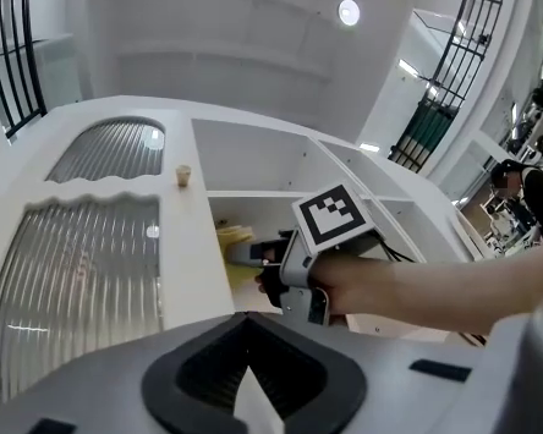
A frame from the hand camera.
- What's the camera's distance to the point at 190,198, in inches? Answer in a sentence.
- That's 8.2 inches.
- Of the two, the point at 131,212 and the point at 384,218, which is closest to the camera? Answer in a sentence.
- The point at 131,212 is in front.
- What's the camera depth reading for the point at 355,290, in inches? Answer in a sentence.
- I'd say 6.9 inches.
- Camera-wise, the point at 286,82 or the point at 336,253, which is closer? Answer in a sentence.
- The point at 336,253 is closest.
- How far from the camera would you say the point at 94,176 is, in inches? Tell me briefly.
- About 7.1 inches from the camera.
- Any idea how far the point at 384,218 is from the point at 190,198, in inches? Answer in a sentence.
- I get 16.3 inches.
